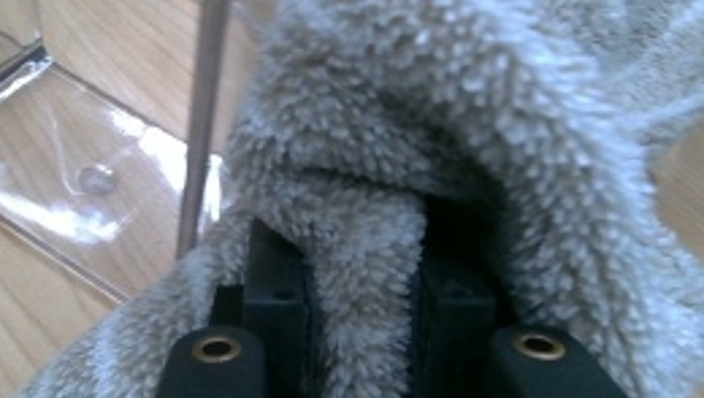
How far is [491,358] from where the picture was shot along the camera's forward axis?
0.224ft

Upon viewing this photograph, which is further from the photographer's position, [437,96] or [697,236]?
[697,236]

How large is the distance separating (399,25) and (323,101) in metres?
0.01

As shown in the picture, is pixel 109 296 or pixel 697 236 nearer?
pixel 109 296

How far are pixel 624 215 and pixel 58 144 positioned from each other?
13.0cm

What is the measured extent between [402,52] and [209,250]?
4.1cm

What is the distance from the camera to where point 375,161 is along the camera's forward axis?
79 millimetres

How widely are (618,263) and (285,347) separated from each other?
0.139 ft

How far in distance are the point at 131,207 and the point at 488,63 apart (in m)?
0.10

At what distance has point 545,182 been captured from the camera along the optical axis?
2.94 inches

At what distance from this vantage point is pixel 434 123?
77 mm

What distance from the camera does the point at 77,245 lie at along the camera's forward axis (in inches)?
5.18

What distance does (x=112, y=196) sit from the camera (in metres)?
0.14

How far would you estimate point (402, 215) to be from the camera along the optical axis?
0.265 ft

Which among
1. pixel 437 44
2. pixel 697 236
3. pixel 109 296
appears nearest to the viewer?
pixel 437 44

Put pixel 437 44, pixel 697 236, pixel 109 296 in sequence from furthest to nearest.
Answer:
1. pixel 697 236
2. pixel 109 296
3. pixel 437 44

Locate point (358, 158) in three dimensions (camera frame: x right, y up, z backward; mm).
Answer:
(1, 5, -79)

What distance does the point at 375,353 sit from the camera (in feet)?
0.26

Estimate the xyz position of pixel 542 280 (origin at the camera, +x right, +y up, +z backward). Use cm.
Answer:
(2.4, -1.0, -7.8)

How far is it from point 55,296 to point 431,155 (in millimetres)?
92

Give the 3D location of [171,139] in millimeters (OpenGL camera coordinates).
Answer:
(-49, 16, -157)

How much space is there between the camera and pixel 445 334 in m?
0.07

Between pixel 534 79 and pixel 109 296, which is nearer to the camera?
pixel 534 79
